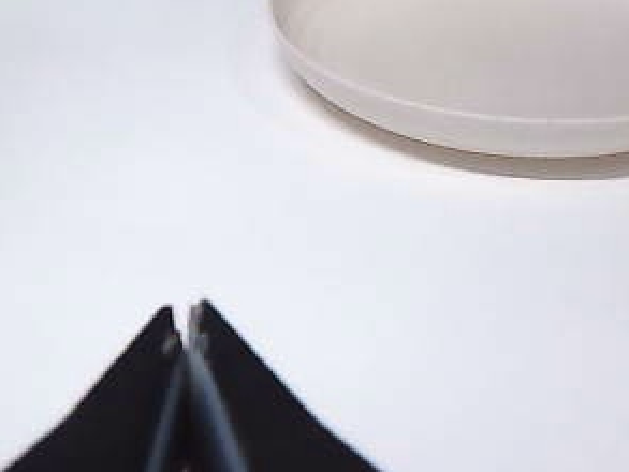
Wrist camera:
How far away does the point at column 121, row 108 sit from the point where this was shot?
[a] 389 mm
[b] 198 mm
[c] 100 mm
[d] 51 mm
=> a
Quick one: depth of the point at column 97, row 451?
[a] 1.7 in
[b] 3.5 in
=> b
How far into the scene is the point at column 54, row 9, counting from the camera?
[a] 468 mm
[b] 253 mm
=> a
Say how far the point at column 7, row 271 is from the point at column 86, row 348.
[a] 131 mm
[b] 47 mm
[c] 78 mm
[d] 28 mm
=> b
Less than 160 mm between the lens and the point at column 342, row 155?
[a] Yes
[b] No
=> b
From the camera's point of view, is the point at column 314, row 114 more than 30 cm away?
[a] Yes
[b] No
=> a
